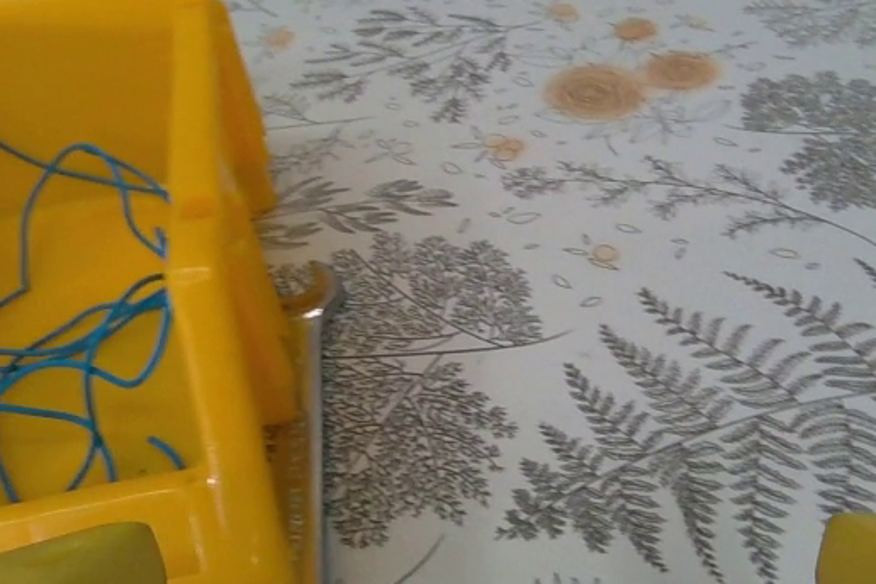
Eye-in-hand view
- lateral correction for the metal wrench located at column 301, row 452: left by 4.8 centimeters
